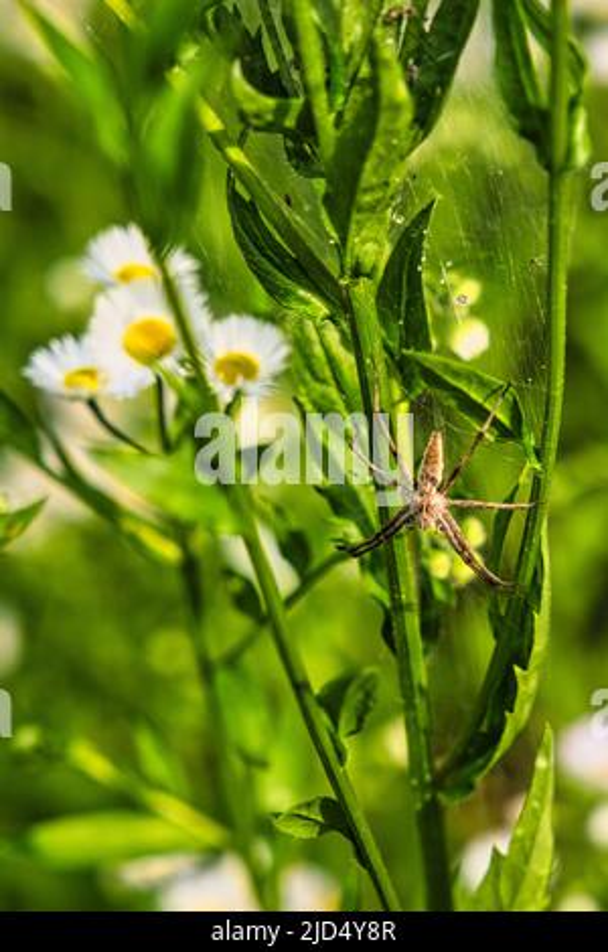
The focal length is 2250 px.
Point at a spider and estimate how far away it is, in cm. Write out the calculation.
Position in the image: (436, 501)
Endpoints: (382, 416), (487, 584)
Size in pixels = √((487 − 382)² + (584 − 416)²) = 198 px
Physical size ≈ 2.7 cm
Distance from the camera = focal length × physical size ÷ size in pixels = 2250 × 2.7 ÷ 198 = 30.7 cm
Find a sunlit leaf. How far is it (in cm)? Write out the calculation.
Position in the image: (371, 161)
Endpoints: (355, 272), (388, 39)
Size in pixels = √((388 − 355)² + (272 − 39)²) = 235 px
Physical size ≈ 2.8 cm
Distance from the camera = focal length × physical size ÷ size in pixels = 2250 × 2.8 ÷ 235 = 26.8 cm
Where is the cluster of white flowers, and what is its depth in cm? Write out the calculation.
Position in the image: (153, 331)
Endpoints: (35, 351), (286, 345)
Size in pixels = √((286 − 35)² + (351 − 345)²) = 251 px
Physical size ≈ 4.0 cm
Distance from the camera = focal length × physical size ÷ size in pixels = 2250 × 4.0 ÷ 251 = 35.9 cm
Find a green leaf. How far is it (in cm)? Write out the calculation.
Position in the image: (507, 685)
Endpoints: (459, 799), (546, 543)
Size in pixels = √((546 − 459)² + (799 − 543)²) = 270 px
Physical size ≈ 3.6 cm
Distance from the camera = focal length × physical size ÷ size in pixels = 2250 × 3.6 ÷ 270 = 30.0 cm
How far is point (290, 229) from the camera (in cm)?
28.6
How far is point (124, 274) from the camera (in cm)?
37.0
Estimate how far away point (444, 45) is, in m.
0.269
